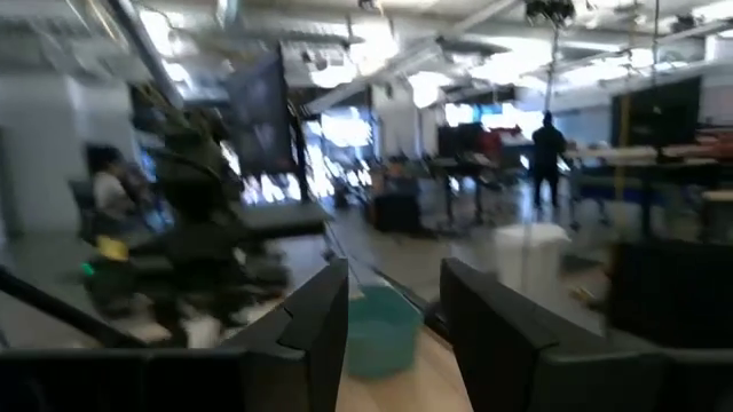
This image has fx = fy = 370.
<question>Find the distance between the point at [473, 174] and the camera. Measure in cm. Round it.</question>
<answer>about 477 cm</answer>
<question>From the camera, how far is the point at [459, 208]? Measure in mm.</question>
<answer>about 5129 mm</answer>
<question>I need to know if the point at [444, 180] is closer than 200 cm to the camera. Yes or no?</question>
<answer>no</answer>
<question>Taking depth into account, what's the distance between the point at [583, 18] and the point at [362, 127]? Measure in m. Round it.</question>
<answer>about 3.16 m</answer>
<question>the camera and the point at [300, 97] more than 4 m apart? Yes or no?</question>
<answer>yes</answer>
